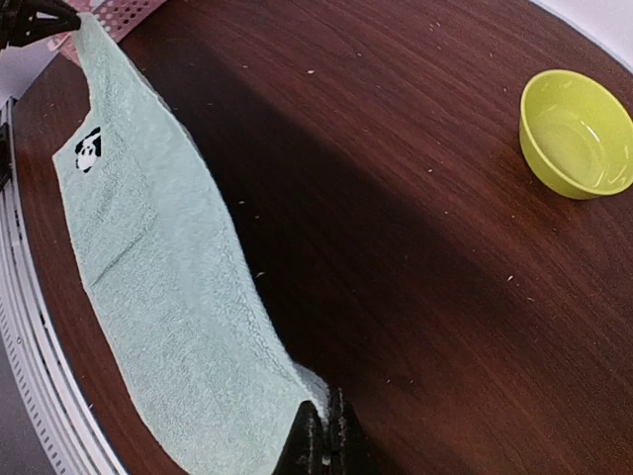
At what distance from the camera does the point at [289, 193] appear? (in cm)
Roughly 28.0cm from the viewpoint.
At what distance from the camera does the point at [310, 351] appear? (in cm)
Roughly 24.2cm from the viewpoint.
At what distance from the camera does the point at [518, 328] appear? (in cm)
Roughly 21.4cm from the viewpoint.
At what distance from the camera does the point at [211, 461] appear? (in cm)
Roughly 21.2cm from the viewpoint.
At what distance from the camera does the point at [319, 163] appear? (in cm)
Roughly 28.2cm from the viewpoint.
At what distance from the camera does the point at [459, 418] appear? (in cm)
Roughly 20.6cm from the viewpoint.
Now find how far the point at [310, 351] is from the point at [289, 193]. (in cm)
Roughly 12.9cm in a straight line.
